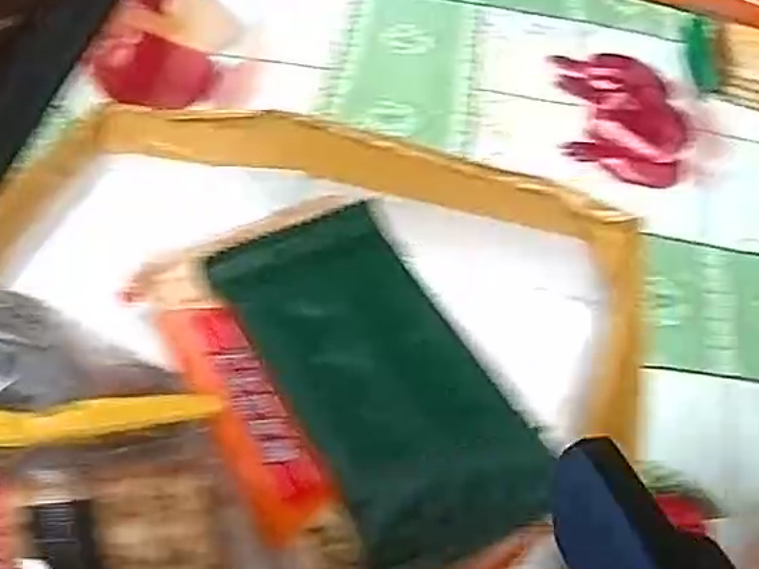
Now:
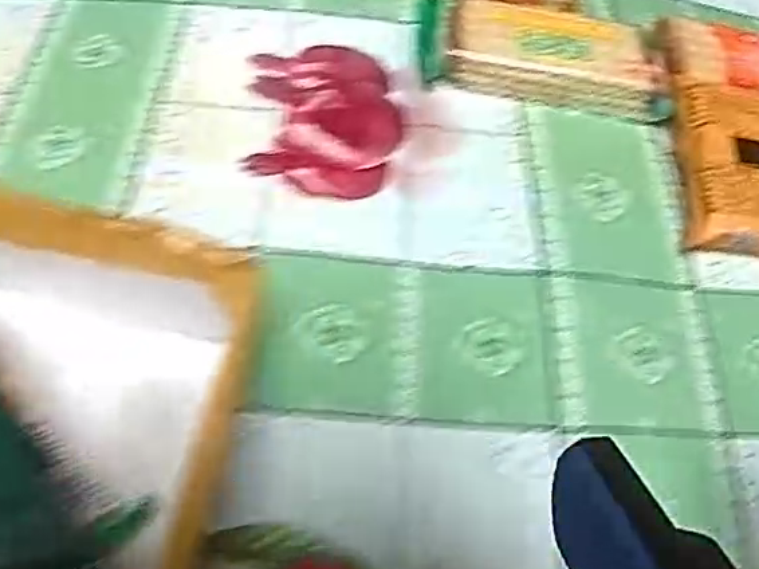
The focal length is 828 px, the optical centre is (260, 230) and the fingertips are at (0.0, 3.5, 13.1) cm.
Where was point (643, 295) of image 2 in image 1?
out of view
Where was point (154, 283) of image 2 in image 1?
[540, 238]
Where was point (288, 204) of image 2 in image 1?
[607, 188]
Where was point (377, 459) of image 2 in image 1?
[708, 408]
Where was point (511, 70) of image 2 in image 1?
out of view
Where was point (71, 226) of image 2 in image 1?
[472, 180]
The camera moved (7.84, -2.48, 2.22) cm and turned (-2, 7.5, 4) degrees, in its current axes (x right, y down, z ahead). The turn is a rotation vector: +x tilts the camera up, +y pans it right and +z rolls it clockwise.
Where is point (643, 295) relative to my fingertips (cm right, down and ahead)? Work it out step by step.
In image 1: out of view, so can't triangulate
Depth by eye ~ 25.5 cm
Right of the camera ~ 12.8 cm
Down from the camera ~ 2.2 cm
Offset = (right, down, depth) - fingertips = (12.8, 2.2, 25.5) - (0.0, 3.5, 13.1) = (12.8, -1.3, 12.4) cm
Between the fingers? no
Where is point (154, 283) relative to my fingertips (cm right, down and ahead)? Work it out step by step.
In image 1: (540, 238)
Lens distortion: small
With the camera's turn undone = (540, 238) rotated by (2, -7.5, -4) degrees = (423, 194)
Shift in x = 423 - 154 = 269 px
Pixels from centre = 423 - 260 = 163 px
Depth = (focal length * move right - pixels from centre * move ahead) / shift = (828 * 7.84 - 163 * 2.22) / 269 = (6491.52 - 361.86) / 269 = 6129.66 / 269 = 22.8 cm
Right of the camera = (x - centre x) * depth / focal length = (154 - 260) * 22.8 / 828 = -2.9 cm
Down from the camera = (y - centre y) * depth / focal length = (283 - 230) * 22.8 / 828 = 1.5 cm
Offset = (right, down, depth) - fingertips = (-2.9, 1.5, 22.8) - (0.0, 3.5, 13.1) = (-2.9, -2.0, 9.7) cm
Between the fingers? no
